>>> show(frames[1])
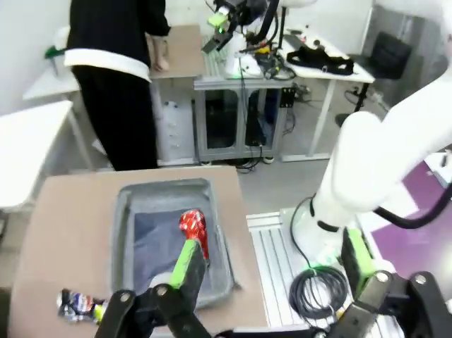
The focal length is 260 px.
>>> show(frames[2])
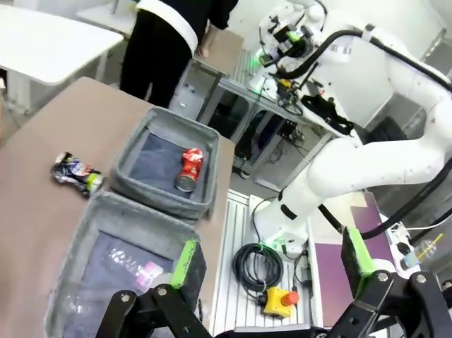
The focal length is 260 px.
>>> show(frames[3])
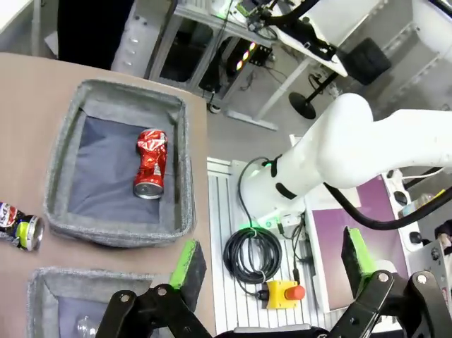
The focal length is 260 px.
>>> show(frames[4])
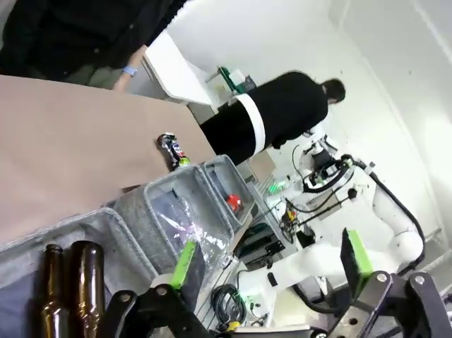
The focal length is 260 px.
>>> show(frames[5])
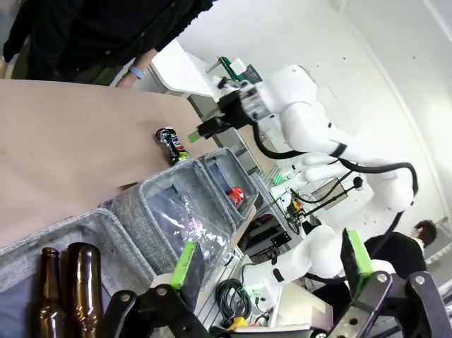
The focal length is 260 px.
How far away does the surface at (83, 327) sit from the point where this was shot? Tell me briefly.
Around 24.3 cm.
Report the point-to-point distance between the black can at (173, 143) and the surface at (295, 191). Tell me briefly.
Around 153.9 cm.
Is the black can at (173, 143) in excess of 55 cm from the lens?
yes
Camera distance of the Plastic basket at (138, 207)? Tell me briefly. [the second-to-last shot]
Estimated at 40.0 cm.
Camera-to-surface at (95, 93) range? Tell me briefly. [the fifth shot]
It's roughly 57.5 cm from the lens.
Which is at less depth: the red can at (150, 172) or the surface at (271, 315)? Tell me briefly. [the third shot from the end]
I'd say the red can at (150, 172).
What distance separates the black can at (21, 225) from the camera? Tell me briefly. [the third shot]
27.4 cm or so.
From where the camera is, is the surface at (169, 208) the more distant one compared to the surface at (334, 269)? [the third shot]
no
